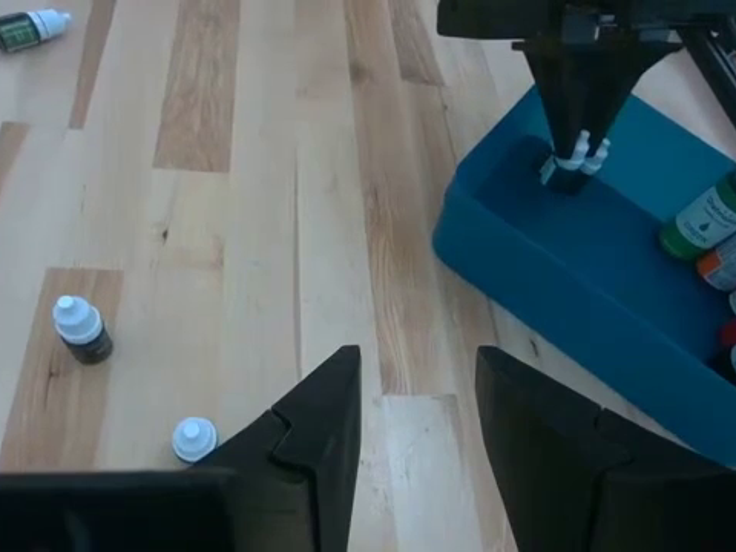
Would it be a mistake to describe the dark bottle near 78,322 as being to the left of the white cap near 193,436 in this photo? no
If a robot wrongly reported which side of the white cap near 193,436 the dark bottle near 78,322 is on, what did it report, left or right? right
